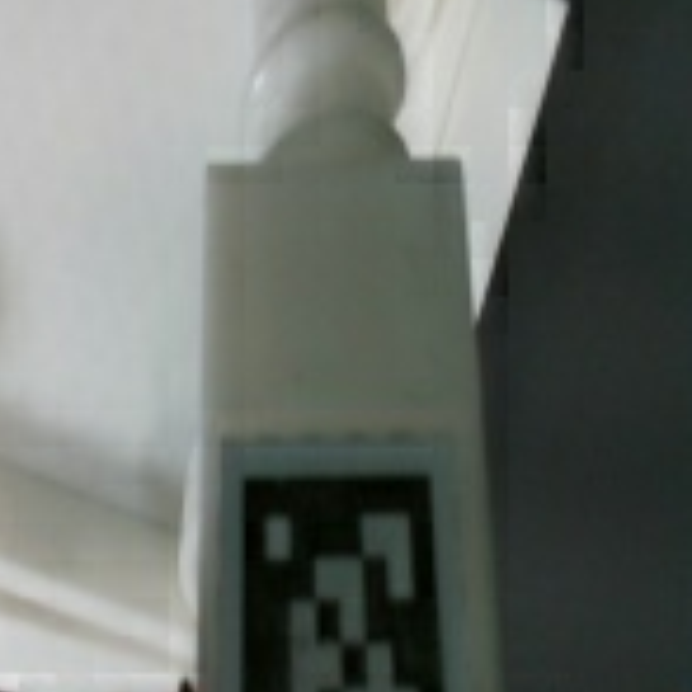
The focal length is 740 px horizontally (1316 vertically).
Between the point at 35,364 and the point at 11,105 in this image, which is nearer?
the point at 11,105

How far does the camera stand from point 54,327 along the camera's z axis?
22.5cm

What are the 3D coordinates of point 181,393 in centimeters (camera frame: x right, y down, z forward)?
(-5.3, 0.9, 23.6)

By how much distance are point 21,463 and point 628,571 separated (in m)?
0.214

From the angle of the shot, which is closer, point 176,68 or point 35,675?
point 176,68

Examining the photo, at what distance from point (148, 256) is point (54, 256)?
0.028 metres

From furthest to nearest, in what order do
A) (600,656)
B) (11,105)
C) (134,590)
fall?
(600,656)
(134,590)
(11,105)

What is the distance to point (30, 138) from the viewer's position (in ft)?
0.675

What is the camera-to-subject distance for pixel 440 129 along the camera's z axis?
190mm

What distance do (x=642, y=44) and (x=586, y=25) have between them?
1.7 centimetres

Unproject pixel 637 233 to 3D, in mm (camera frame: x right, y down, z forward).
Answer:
(88, -19, 233)

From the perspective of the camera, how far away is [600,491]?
26.5cm

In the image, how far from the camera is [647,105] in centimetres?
22.0

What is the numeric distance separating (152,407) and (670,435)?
0.173 meters

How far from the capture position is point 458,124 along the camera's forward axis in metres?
0.190

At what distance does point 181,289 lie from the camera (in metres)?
0.225

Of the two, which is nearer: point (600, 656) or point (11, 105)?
point (11, 105)

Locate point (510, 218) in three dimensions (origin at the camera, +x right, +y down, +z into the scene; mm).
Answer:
(49, -21, 228)

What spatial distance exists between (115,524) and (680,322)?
18.5cm

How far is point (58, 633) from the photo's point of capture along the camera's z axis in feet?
0.740

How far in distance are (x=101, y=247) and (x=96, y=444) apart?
0.041 metres

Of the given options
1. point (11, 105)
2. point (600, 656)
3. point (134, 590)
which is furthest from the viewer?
point (600, 656)

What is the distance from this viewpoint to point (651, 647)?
29.1 cm
